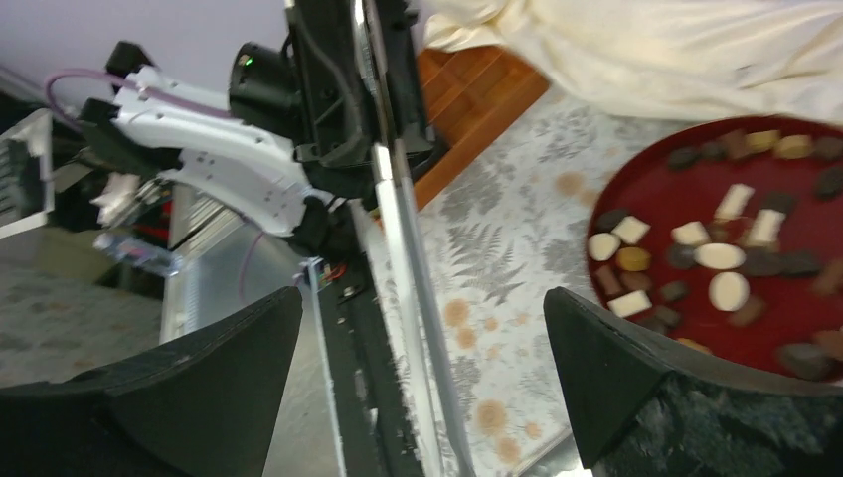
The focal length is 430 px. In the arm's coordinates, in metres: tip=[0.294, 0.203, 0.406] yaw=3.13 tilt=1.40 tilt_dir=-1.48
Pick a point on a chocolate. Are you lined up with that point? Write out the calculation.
Chocolate: pixel (800, 357)
Spot straight below the gripper: (621, 414)
Error right in the picture ≈ 0.161 m
Error up in the picture ≈ 0.036 m
Picture right, in the arm's axes = (cos(yaw), sin(yaw)) = (cos(3.13), sin(3.13)) = (-1.000, 0.012)
Picture up, in the arm's axes = (-sin(yaw), cos(yaw)) = (-0.012, -1.000)
Move = error right × picture right + error up × picture up = 0.161 × (-1.000, 0.012) + 0.036 × (-0.012, -1.000) = (-0.161, -0.034) m
New position = tip + move = (0.294, 0.203) + (-0.161, -0.034) = (0.133, 0.169) m
Length of the move = √((-0.161)² + (-0.034)²) = 0.165 m
Lined up (within 0.02 m)? 0.165 ≥ 0.02, so no
